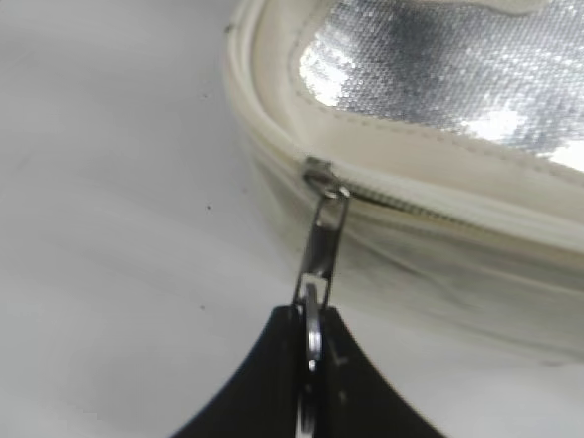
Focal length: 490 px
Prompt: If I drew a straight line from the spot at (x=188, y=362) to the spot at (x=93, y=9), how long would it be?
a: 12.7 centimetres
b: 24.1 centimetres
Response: b

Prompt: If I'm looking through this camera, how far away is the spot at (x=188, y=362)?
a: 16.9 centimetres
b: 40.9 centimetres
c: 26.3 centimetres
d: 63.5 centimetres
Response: c

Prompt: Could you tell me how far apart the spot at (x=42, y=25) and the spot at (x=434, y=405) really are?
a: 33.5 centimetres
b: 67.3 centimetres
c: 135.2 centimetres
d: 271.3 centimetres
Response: a

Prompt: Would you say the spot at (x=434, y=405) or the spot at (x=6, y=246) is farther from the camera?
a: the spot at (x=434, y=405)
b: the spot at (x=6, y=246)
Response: b

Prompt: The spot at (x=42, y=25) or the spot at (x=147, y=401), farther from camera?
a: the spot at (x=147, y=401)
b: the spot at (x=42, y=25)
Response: b

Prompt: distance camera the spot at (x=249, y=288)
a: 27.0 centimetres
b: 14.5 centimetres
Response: a

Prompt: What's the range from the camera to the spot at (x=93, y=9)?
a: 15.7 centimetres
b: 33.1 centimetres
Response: b

